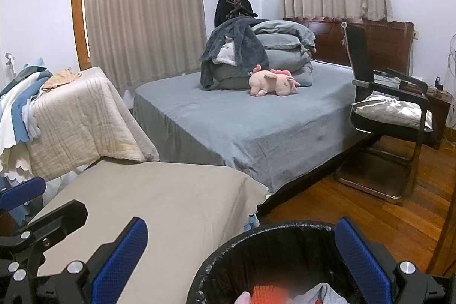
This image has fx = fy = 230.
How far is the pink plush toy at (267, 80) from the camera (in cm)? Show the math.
Actual span: about 27.6 cm
Opposite edges: (249, 81), (294, 79)
Span in the image = sqrt((294 - 249)^2 + (81 - 79)^2) = 45 px
Depth = focal length * actual span / span in the image = 230 * 27.6 / 45 = 141.1 cm
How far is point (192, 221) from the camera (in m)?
0.47
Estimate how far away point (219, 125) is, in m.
0.99
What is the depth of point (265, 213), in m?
1.15
